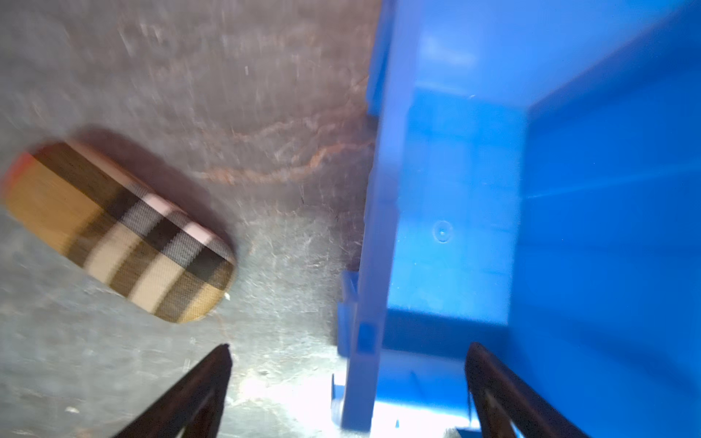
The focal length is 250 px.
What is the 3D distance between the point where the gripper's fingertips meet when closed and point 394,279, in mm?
109

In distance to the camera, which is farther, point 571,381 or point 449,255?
point 449,255

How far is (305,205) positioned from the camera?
0.663 feet

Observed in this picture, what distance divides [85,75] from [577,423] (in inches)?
16.21

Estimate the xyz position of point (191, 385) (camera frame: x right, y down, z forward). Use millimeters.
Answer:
(-46, 47, 73)

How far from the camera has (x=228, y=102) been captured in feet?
0.669

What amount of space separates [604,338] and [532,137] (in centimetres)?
14.1

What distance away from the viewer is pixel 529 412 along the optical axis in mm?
63

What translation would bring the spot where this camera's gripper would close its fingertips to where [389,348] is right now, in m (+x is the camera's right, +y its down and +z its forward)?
(0.033, 0.048, 0.100)

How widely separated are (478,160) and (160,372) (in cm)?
30.0

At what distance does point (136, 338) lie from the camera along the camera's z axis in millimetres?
191

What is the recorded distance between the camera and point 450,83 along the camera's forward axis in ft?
0.662

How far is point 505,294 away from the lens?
20.1 centimetres

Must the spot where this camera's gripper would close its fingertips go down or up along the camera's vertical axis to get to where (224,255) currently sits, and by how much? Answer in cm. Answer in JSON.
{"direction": "up", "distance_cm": 2.5}

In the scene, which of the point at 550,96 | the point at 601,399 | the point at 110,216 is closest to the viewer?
the point at 601,399

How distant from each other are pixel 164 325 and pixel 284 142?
0.541 feet

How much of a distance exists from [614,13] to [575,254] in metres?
0.124

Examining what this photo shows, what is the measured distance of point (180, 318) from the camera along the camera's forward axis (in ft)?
0.537

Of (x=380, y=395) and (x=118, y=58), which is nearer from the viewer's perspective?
(x=380, y=395)

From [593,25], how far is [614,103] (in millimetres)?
43

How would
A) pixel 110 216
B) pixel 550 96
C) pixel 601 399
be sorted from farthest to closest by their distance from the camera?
pixel 550 96 > pixel 110 216 > pixel 601 399

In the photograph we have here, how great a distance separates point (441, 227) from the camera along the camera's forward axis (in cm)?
20.2

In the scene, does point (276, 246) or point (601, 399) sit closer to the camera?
point (601, 399)

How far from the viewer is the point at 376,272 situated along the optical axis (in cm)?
9.0

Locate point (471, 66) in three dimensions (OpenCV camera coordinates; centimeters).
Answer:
(9.3, -10.6, 18.5)

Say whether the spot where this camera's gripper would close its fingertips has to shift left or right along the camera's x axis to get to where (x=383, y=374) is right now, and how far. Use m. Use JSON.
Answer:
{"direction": "right", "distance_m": 0.024}

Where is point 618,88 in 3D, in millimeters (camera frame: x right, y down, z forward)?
(157, -70, 142)
